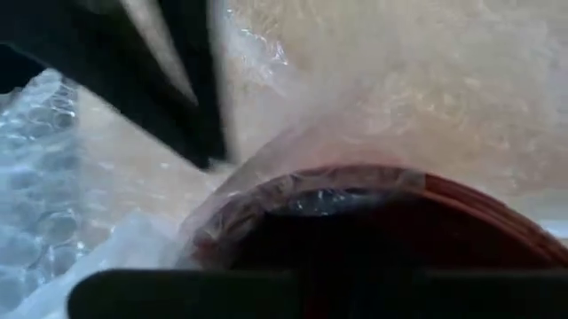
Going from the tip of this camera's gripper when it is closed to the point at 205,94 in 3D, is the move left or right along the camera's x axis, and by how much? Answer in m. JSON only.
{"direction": "left", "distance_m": 0.028}

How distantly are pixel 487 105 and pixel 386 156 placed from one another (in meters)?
0.050

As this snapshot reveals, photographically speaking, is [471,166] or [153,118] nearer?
[153,118]

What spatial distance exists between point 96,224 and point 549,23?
24.9cm

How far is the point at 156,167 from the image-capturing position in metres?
0.163

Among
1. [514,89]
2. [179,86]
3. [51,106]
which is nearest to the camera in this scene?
[179,86]

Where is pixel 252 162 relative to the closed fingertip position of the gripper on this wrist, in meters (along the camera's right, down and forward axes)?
(-0.027, -0.017, 0.043)

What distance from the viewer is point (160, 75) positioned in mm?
61

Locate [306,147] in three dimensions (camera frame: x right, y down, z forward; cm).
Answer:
(1.1, -0.7, 14.6)

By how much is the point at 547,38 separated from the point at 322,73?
3.82 inches

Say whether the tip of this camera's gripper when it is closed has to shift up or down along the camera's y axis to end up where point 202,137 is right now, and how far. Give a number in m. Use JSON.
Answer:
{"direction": "up", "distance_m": 0.024}

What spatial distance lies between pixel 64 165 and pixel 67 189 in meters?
0.015

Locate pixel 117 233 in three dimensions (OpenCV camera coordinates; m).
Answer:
(-0.097, 0.042, 0.166)

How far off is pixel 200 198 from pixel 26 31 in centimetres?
11.9

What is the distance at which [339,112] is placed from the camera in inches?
5.56

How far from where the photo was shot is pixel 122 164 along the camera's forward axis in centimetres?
16.8

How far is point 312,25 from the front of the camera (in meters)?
0.142

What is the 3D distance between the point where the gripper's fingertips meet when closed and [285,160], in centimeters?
4.4

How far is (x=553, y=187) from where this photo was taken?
0.126 meters

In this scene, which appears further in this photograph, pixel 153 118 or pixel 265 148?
pixel 265 148

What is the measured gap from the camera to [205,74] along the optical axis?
0.061m

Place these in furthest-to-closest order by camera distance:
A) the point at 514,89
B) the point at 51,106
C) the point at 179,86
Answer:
the point at 51,106 → the point at 514,89 → the point at 179,86

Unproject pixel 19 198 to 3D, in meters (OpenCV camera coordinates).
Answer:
(-0.158, 0.023, 0.170)

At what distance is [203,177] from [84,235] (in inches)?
3.23

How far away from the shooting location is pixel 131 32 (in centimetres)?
6.2

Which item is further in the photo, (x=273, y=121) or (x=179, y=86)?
(x=273, y=121)

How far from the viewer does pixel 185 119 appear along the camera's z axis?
0.214 feet
